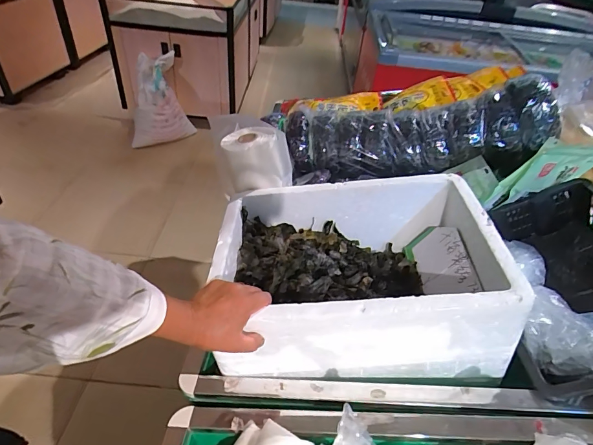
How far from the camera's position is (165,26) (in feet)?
7.541

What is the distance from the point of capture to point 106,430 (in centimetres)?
123.2

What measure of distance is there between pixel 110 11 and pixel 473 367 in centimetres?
261.1

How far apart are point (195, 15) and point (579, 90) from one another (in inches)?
79.19

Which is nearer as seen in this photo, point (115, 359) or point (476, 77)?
point (115, 359)

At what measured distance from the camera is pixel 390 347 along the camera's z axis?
1.819 ft

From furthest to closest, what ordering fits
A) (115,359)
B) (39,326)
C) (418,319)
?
(115,359) > (418,319) > (39,326)

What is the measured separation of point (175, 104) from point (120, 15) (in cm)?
58.6

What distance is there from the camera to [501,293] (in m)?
0.518

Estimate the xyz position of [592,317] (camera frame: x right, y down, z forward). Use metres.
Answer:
(0.470, 0.151, 0.611)

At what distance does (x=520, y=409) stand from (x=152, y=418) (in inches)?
44.37

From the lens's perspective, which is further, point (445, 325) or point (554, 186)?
point (554, 186)

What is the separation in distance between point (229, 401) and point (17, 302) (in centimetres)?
35.2

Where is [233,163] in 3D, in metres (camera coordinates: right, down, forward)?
(-0.125, -0.116, 0.762)

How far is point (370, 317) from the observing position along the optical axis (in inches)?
20.33

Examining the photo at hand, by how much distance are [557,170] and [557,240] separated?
14.9cm

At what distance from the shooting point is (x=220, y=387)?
599 mm

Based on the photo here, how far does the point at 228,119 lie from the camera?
34.73 inches

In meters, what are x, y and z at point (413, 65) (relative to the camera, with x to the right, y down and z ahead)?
(0.781, -1.050, 2.570)

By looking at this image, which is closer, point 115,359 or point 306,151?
point 306,151

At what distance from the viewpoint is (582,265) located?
75.2cm

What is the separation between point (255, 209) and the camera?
77.8cm

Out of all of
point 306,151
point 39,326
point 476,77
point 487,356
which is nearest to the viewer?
point 39,326
